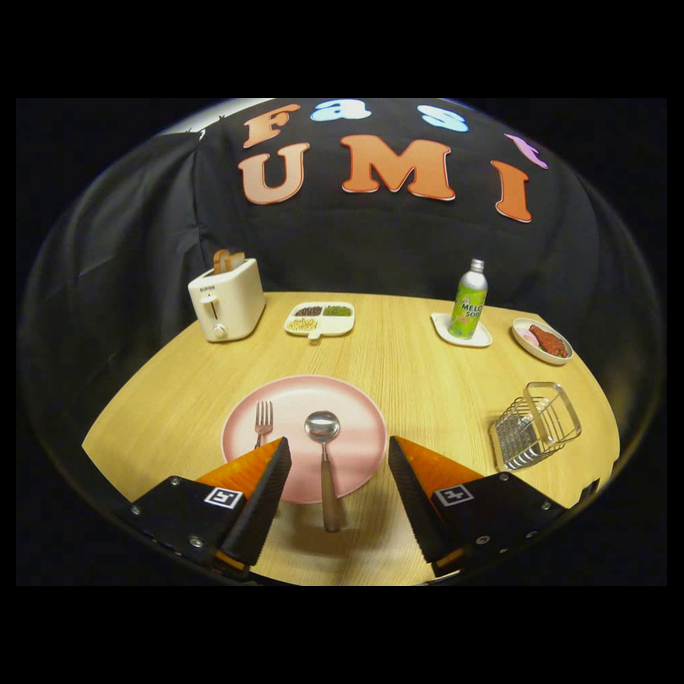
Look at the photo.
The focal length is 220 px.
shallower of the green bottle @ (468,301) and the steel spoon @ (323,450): steel spoon
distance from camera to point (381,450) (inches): 8.6
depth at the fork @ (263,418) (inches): 10.5
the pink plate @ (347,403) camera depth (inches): 11.5
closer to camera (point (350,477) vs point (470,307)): point (350,477)
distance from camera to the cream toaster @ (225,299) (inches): 15.4
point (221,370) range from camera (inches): 14.3
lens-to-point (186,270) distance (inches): 29.1
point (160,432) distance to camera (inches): 8.9
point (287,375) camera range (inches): 14.1
